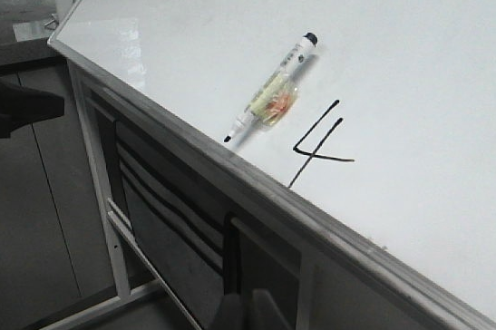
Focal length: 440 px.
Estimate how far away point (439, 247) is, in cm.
30.0
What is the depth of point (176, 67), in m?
0.590
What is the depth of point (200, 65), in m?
0.557
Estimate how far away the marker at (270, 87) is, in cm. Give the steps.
Physical size: about 13.6 cm
Endpoints: (225, 141), (315, 35)
Apparent size = sqrt((315 - 225)^2 + (141 - 35)^2) = 139 px
Distance from the camera = focal length * physical size / apparent size = 440 * 13.6 / 139 = 43.1 cm
